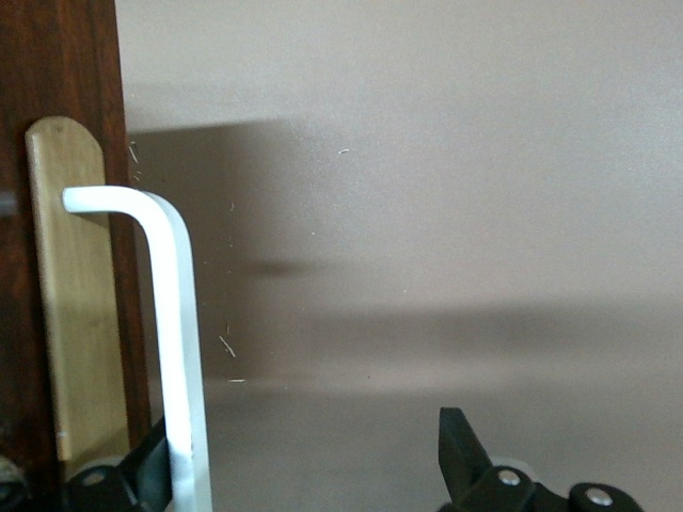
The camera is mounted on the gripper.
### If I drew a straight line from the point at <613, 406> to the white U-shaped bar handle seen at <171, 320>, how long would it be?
27.2 centimeters.

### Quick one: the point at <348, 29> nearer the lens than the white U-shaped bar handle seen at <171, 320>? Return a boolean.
False

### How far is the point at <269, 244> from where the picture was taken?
27.0 centimeters.

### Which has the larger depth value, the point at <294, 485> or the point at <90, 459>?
The point at <294, 485>.

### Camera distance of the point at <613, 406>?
26.0 centimeters.

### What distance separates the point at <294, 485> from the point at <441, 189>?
22.2 centimeters.

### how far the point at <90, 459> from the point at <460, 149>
23.7 centimeters.

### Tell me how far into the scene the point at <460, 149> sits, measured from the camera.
25.5 centimeters.

